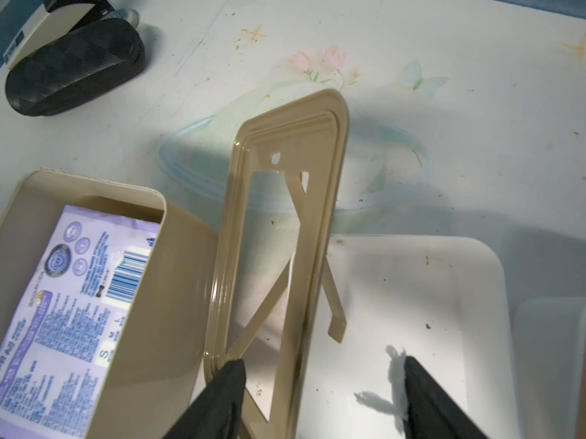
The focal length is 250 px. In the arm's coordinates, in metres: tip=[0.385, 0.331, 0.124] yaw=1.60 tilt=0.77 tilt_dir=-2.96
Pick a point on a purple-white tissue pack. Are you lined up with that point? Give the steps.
Purple-white tissue pack: at (37, 400)
Where the gripper would land, going straight down: (334, 337)
Error right in the picture ≈ -0.174 m
Error up in the picture ≈ -0.030 m
Picture right, in the arm's axes = (cos(yaw), sin(yaw)) = (cos(1.60), sin(1.60)) = (-0.029, 1.000)
Picture up, in the arm's axes = (-sin(yaw), cos(yaw)) = (-1.000, -0.029)
Move = error right × picture right + error up × picture up = -0.174 × (-0.029, 1.000) + (-0.030) × (-1.000, -0.029) = (0.035, -0.173) m
Goal = tip + move = (0.385, 0.331) + (0.035, -0.173) = (0.420, 0.158) m
Length of the move = √(0.035² + (-0.173)²) = 0.177 m
Lined up (within 0.02 m)? 0.177 ≥ 0.02, so no
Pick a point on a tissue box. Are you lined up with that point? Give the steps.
Tissue box: at (145, 386)
Where the gripper would land, going straight down: (334, 337)
Error right in the picture ≈ -0.112 m
Error up in the picture ≈ -0.023 m
Picture right, in the arm's axes = (cos(yaw), sin(yaw)) = (cos(1.60), sin(1.60)) = (-0.029, 1.000)
Picture up, in the arm's axes = (-sin(yaw), cos(yaw)) = (-1.000, -0.029)
Move = error right × picture right + error up × picture up = -0.112 × (-0.029, 1.000) + (-0.023) × (-1.000, -0.029) = (0.026, -0.111) m
Goal = tip + move = (0.385, 0.331) + (0.026, -0.111) = (0.411, 0.220) m
Length of the move = √(0.026² + (-0.111)²) = 0.114 m
Lined up (within 0.02 m)? 0.114 ≥ 0.02, so no
